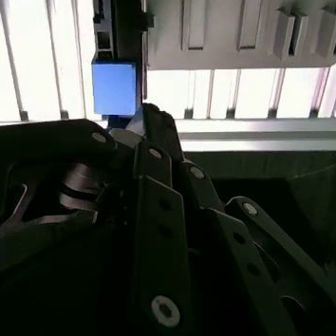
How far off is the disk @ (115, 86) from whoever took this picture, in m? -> 0.18 m
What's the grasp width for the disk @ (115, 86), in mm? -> 21 mm
